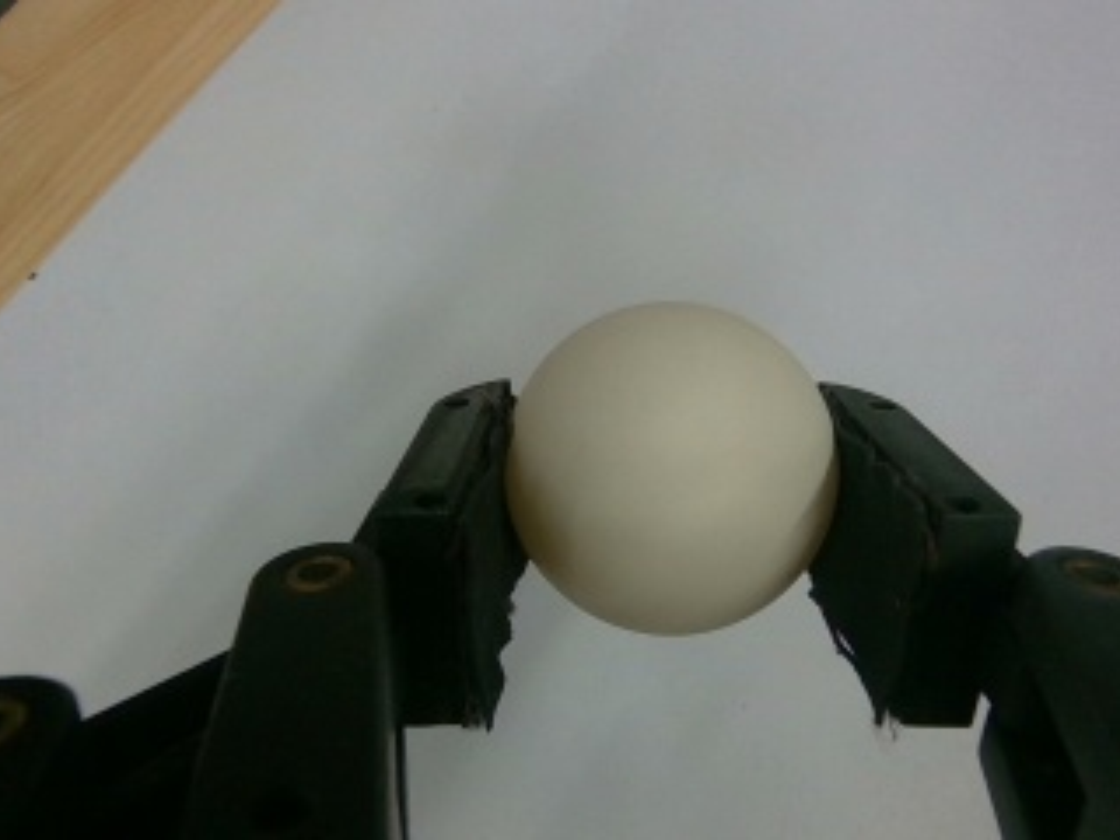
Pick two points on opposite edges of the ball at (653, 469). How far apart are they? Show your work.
Real size ≈ 4.0 cm
Edge pixels: (509, 469), (838, 469)
Apparent size = 838 − 509 = 329 px
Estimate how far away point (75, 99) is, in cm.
26.3
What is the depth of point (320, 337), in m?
0.22
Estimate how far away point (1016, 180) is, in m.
0.22
